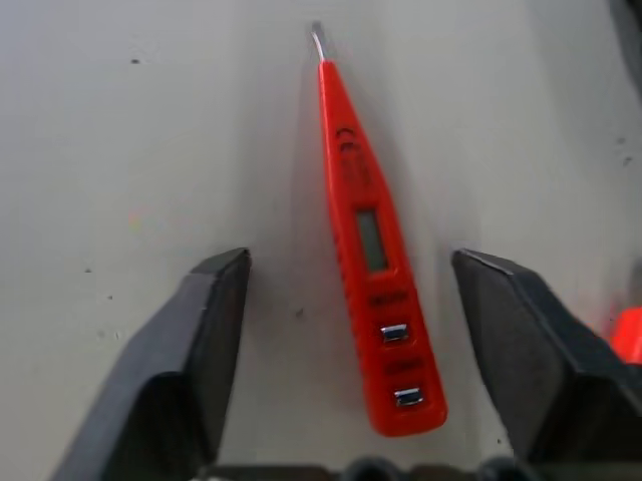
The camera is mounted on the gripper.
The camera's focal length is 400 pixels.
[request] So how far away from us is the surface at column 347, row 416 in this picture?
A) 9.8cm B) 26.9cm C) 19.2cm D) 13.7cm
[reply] A
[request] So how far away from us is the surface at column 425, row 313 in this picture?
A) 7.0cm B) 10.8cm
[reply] B
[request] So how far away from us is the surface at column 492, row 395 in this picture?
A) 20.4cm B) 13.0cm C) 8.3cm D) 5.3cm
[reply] C
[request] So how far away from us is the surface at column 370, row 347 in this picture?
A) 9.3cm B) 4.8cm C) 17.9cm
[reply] A
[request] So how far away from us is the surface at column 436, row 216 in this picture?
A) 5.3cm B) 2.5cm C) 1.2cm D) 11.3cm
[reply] D
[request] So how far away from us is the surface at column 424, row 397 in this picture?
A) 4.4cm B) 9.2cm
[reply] B
